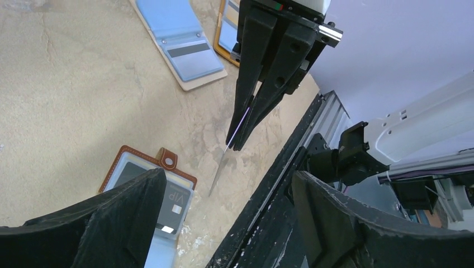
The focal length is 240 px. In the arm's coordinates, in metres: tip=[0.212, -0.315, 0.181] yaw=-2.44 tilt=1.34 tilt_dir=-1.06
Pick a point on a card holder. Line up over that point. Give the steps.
Card holder: at (168, 15)
Going straight down, the gripper lands at: (138, 207)
Offset right in the image ≈ -0.010 m, ignoring height (the point only appears right of the landing spot because of the viewpoint)
Offset up in the image ≈ 0.284 m
Image right, in the arm's axes = (cos(yaw), sin(yaw)) = (cos(-2.44), sin(-2.44)) = (-0.764, -0.645)
Image up, in the arm's axes = (-sin(yaw), cos(yaw)) = (0.645, -0.764)
Move = offset right × image right + offset up × image up = -0.010 × (-0.764, -0.645) + 0.284 × (0.645, -0.764) = (0.191, -0.211) m
New position = tip + move = (0.212, -0.315) + (0.191, -0.211) = (0.403, -0.526) m
Distance to move = √(0.191² + (-0.211)²) = 0.285 m
Lined up before the move (within 0.02 m)? 0.285 ≥ 0.02, so no
